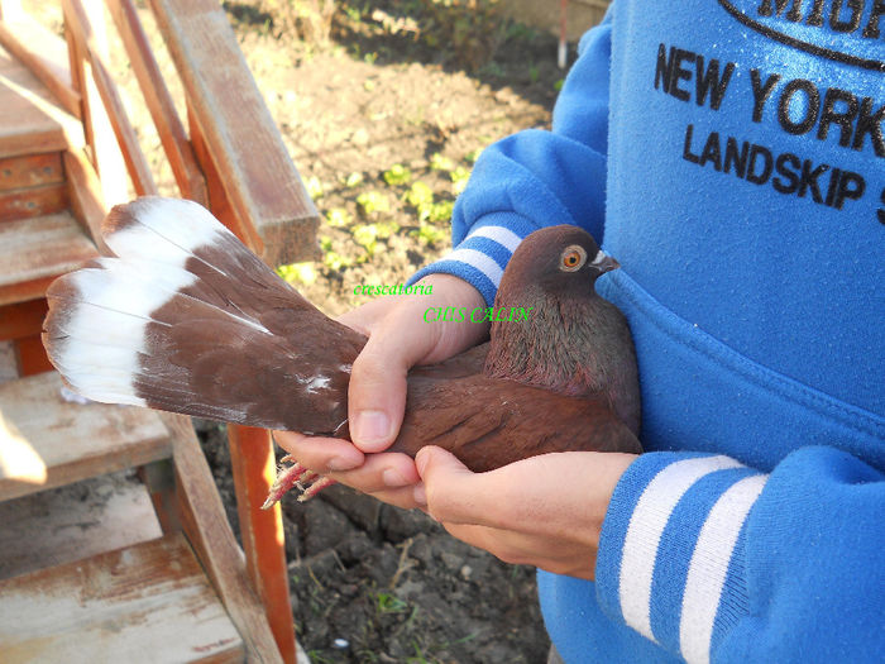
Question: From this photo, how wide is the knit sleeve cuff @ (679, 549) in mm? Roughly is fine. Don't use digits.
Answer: ninety-one millimetres

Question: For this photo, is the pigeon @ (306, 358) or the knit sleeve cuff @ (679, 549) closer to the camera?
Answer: the knit sleeve cuff

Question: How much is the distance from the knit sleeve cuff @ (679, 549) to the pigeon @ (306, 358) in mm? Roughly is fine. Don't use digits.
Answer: two hundred sixty-nine millimetres

